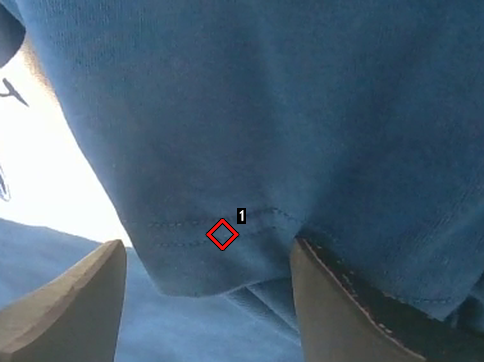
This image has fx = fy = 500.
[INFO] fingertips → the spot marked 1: 0.9 centimetres
